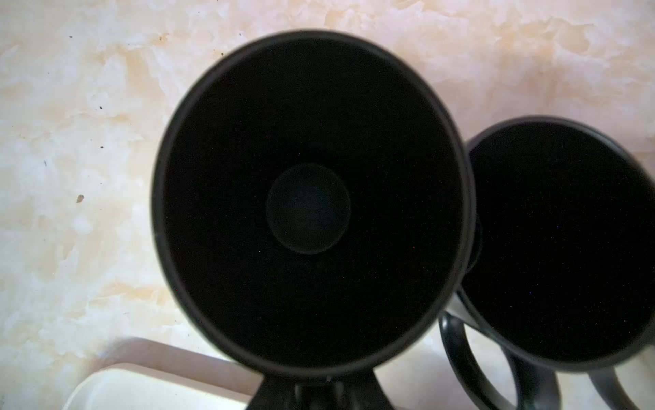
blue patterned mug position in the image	Blue patterned mug not visible.
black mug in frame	True.
